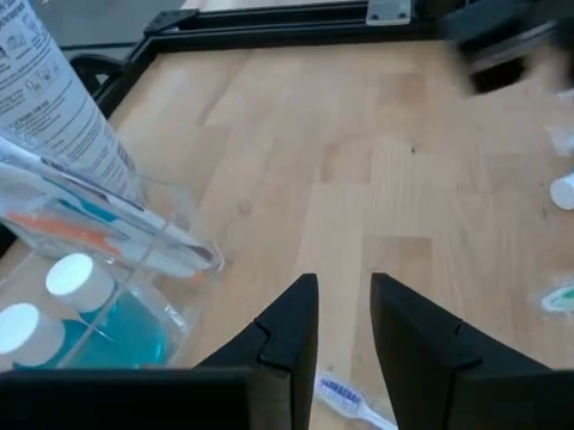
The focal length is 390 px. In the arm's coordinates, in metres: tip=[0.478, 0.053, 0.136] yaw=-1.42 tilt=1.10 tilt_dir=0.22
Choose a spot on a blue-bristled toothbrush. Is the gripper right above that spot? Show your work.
Blue-bristled toothbrush: at (343, 399)
Going straight down, the gripper lands at: (358, 417)
Gap right in the image ~ -0.007 m
Gap up in the image ~ 0.008 m
Image right, in the arm's axes = (cos(yaw), sin(yaw)) = (cos(-1.42), sin(-1.42)) = (0.150, -0.989)
Image up, in the arm's axes = (-sin(yaw), cos(yaw)) = (0.989, 0.150)
Move = gap right * image right + gap up * image up = -0.007 * (0.150, -0.989) + 0.008 * (0.989, 0.150) = (0.007, 0.008) m
Target = tip + move = (0.478, 0.053) + (0.007, 0.008) = (0.485, 0.061) m
Length of the move = sqrt(0.007**2 + 0.008**2) = 0.011 m
Lined up (within 0.02 m)? 0.011 < 0.02, so yes
